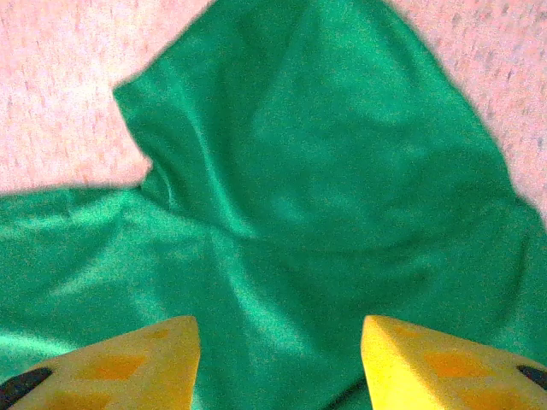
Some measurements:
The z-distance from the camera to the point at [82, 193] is 21.2 cm.
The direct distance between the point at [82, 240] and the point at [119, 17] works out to 14.3 cm.
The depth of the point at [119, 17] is 20.9 cm.
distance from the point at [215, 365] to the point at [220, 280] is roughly 5.0 cm
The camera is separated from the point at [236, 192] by 19.2 cm.
